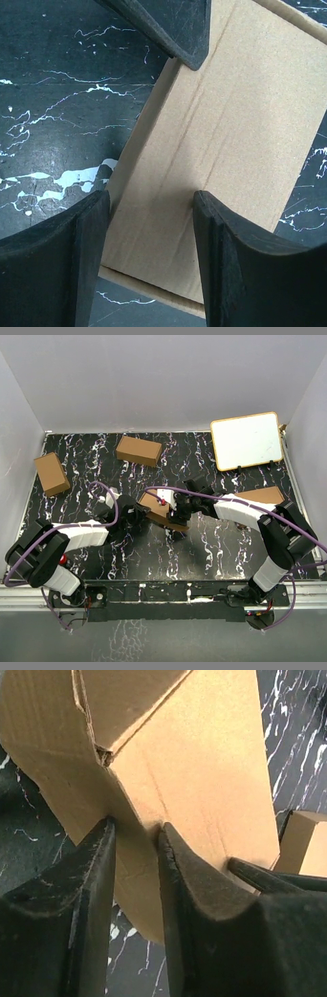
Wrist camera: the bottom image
In this wrist-cam shot, is the paper box at [176, 732] on the left or the right side of the fingers?
[a] right [b] left
[a] right
